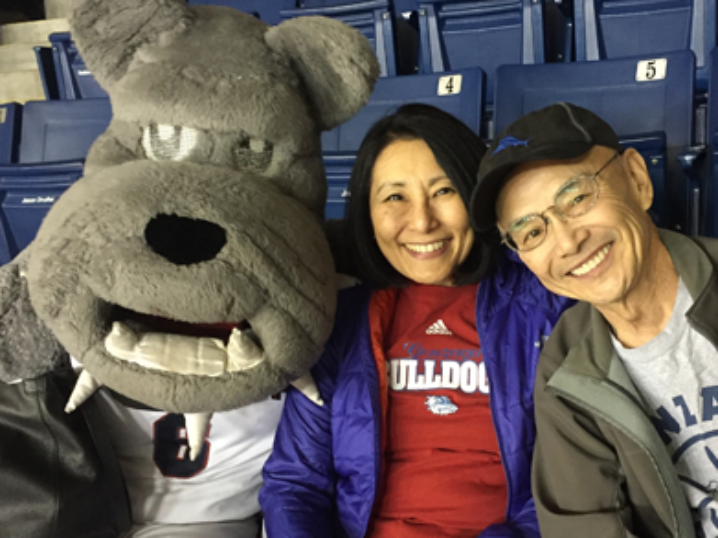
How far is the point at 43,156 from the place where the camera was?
12.2ft

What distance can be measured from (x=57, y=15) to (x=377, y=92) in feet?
14.6

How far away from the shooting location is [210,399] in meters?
1.10

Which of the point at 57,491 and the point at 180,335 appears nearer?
the point at 180,335

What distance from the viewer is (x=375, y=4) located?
3.47 metres

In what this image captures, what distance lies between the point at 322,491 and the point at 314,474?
39 millimetres

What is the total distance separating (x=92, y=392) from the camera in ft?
4.59

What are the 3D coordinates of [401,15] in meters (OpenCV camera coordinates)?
(0.23, -1.37, 3.69)

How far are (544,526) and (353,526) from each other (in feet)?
1.36

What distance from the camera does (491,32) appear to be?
3300 mm

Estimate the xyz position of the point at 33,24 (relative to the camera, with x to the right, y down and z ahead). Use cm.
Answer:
(-266, -202, 598)

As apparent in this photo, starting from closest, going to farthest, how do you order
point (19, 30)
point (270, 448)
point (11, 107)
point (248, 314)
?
point (248, 314), point (270, 448), point (11, 107), point (19, 30)

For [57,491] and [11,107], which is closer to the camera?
[57,491]

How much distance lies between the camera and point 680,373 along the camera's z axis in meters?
1.15

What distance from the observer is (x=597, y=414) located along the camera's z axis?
1.16 m

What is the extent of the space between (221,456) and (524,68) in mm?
1888

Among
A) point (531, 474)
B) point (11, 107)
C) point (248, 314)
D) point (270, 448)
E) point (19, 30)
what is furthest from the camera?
point (19, 30)

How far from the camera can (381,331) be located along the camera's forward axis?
1.50 metres

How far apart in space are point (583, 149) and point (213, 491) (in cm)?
110

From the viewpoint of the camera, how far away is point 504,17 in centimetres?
325

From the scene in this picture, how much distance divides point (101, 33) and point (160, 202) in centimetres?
45

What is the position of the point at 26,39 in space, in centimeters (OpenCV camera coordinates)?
(-273, -191, 602)

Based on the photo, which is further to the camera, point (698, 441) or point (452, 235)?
point (452, 235)
